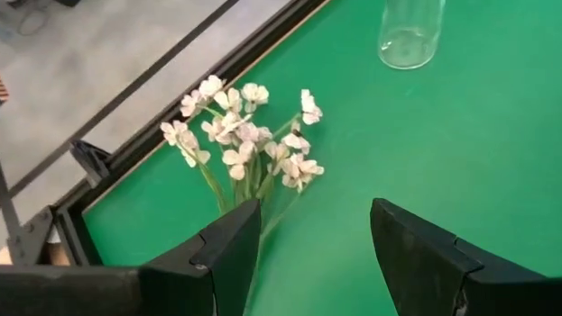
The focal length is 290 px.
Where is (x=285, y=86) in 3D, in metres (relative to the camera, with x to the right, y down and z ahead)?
(0.005, -0.084, 0.346)

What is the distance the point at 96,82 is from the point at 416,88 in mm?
1948

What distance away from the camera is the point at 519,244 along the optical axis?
229 mm

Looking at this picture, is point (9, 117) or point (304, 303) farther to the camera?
point (9, 117)

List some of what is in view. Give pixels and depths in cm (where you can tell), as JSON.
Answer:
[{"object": "clear glass", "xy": [410, 31]}, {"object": "white flowers", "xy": [248, 140], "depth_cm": 29.7}]

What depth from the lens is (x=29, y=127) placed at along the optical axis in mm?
1733

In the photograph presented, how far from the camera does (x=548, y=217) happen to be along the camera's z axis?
0.231 meters

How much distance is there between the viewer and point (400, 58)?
30.4cm

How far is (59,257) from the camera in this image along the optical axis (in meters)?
0.355

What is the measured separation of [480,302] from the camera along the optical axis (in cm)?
4.8

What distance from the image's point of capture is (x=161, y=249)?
0.321m

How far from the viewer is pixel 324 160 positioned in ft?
0.979

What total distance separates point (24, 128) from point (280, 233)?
213.6 cm

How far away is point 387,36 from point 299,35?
10.9 cm

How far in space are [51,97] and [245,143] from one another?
81.50 inches

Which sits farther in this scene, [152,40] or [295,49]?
[152,40]

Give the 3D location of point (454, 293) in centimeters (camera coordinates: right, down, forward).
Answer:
(3.3, 2.6, 5.4)

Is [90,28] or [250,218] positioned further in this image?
[90,28]
